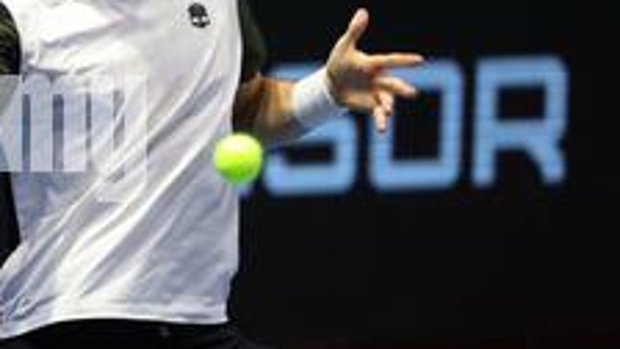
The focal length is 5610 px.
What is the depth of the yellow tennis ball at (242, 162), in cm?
1050.0
